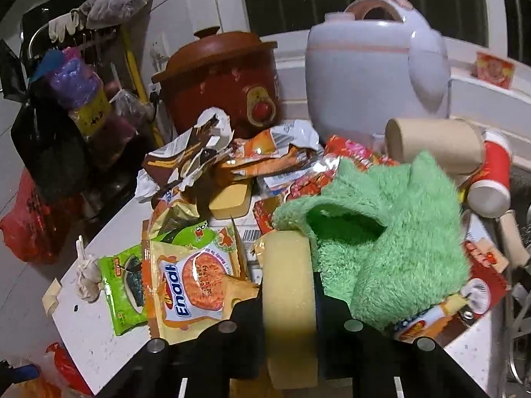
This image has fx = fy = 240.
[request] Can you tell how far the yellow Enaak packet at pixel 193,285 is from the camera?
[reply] 6.1 in
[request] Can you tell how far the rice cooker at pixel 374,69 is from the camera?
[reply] 7.6 in
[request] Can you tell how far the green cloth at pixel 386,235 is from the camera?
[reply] 3.9 in
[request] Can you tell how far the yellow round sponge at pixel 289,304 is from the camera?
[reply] 3.4 in
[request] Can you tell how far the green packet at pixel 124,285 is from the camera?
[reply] 7.1 in
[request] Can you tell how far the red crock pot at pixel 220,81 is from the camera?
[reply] 11.4 in
